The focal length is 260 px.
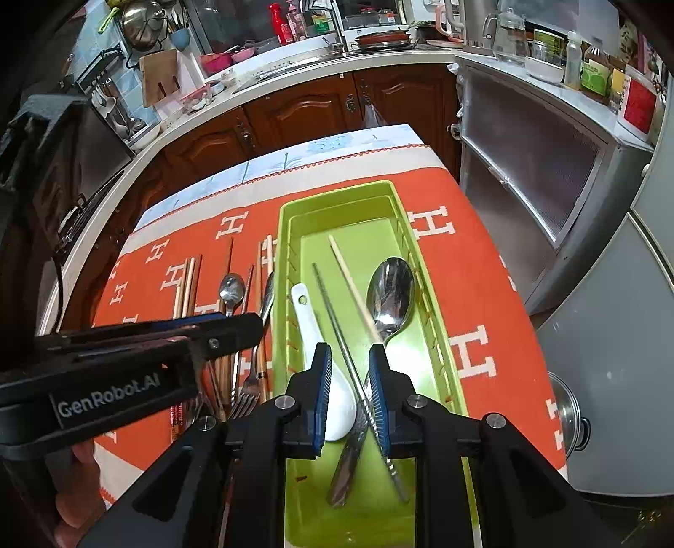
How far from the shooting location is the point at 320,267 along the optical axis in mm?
263

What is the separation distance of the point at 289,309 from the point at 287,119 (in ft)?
2.586

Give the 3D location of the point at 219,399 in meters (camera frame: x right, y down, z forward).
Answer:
(-0.118, 0.101, 0.202)

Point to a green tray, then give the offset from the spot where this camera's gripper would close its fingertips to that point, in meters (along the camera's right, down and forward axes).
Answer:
(442, 337), offset (0.059, -0.006, 0.028)

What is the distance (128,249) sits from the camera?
414mm

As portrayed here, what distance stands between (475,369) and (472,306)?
0.057m

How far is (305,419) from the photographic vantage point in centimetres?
7.3

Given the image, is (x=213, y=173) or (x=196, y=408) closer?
(x=196, y=408)

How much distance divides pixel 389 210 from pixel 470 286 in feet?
0.389

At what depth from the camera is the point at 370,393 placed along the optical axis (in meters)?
0.183

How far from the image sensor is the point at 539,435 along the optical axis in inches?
5.36

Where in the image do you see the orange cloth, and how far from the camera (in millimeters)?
(484,270), 225 millimeters

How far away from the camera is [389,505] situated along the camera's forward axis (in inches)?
5.43

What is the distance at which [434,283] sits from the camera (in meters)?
0.229

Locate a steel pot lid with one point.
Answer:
(568, 405)

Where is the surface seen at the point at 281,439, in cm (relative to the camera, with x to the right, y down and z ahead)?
(-1.9, 4.3, 6.4)

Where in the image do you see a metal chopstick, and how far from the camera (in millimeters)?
(331, 313), 232 millimeters

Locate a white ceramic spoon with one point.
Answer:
[332,396]

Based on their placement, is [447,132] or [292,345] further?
[447,132]

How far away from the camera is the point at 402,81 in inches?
25.09

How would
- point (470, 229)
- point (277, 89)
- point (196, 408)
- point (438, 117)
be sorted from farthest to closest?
point (438, 117) → point (277, 89) → point (470, 229) → point (196, 408)

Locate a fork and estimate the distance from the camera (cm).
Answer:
(248,392), 20.5 cm
